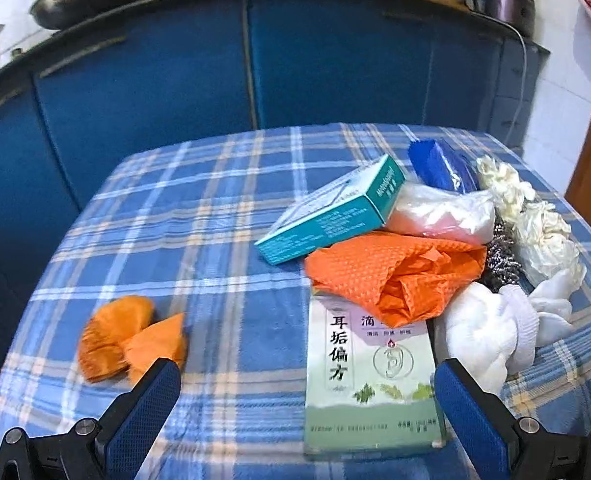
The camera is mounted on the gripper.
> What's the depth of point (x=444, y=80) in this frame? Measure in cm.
69.0 centimetres.
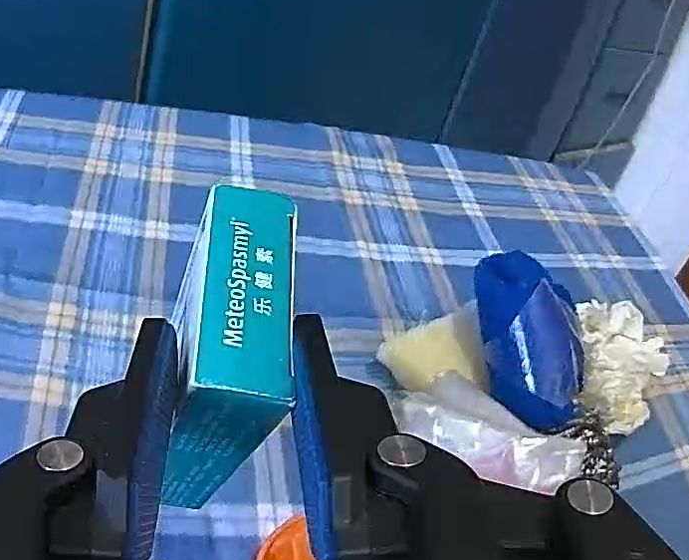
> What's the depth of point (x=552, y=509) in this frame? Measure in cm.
7.9 centimetres.
